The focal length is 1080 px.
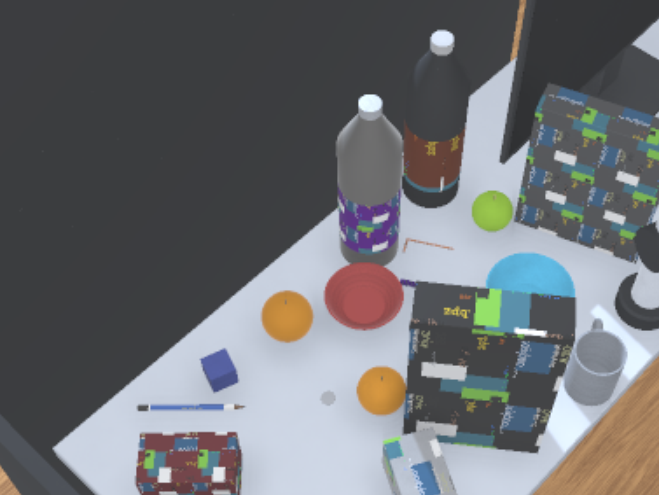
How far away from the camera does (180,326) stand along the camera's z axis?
80.04 inches

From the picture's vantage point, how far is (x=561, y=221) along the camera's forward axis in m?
1.59

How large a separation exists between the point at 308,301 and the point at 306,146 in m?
0.54

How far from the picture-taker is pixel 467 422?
1378mm

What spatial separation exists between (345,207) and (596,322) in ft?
1.25

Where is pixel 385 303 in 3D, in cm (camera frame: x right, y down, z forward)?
(8.1, 8.1, 156.2)

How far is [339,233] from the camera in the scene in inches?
62.49

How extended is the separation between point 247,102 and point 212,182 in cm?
15.3

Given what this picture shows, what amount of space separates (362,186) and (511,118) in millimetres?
239

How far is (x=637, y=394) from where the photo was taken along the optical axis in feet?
8.24

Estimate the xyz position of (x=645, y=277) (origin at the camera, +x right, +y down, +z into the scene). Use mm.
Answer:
(432, 40, 1462)

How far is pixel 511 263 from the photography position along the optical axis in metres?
1.57

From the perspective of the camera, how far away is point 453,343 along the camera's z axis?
4.000ft

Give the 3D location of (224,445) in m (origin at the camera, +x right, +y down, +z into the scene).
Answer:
(-0.133, 0.250, 1.362)

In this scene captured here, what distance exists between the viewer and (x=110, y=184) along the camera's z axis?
1.63m

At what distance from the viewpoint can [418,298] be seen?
121.1 cm
